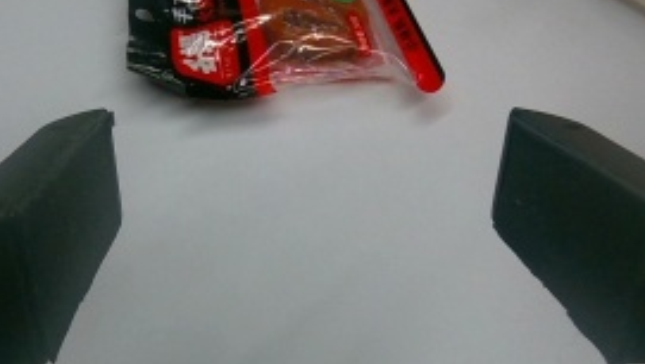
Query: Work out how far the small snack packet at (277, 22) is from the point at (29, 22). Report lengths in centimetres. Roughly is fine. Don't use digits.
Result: Thirteen centimetres
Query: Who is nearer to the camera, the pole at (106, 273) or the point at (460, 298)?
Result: Not in this picture
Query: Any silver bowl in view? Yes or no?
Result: No
